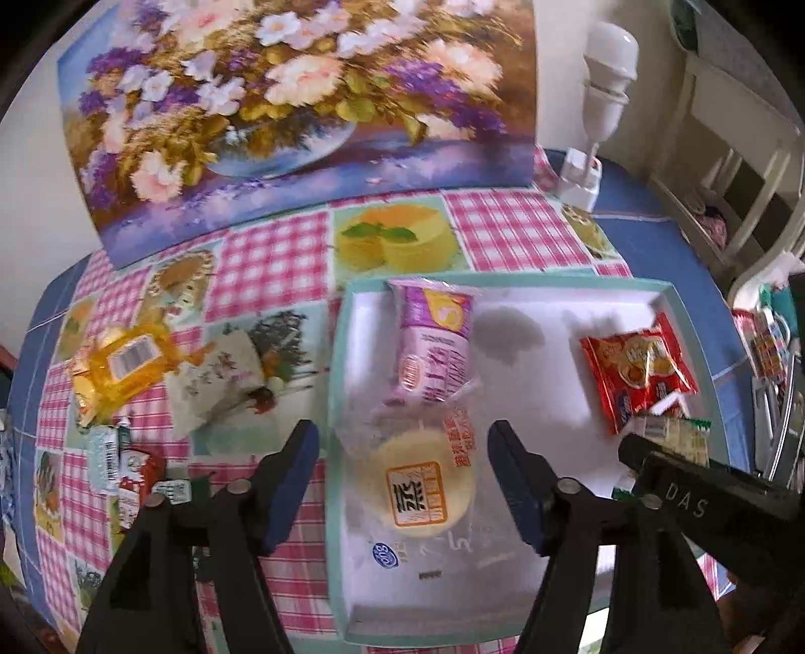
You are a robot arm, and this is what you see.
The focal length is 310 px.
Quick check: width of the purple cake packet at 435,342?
41 mm
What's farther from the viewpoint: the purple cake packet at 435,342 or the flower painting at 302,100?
the flower painting
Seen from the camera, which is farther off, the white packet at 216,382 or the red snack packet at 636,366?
the white packet
